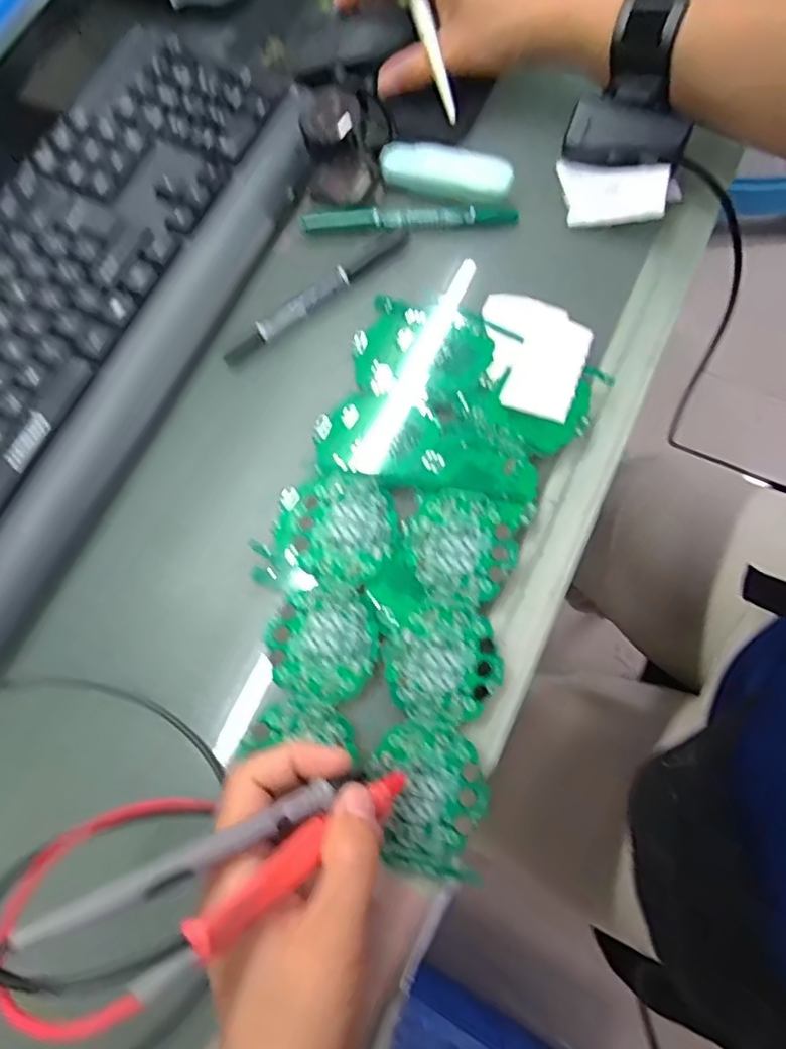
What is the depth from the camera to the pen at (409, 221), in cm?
39.8
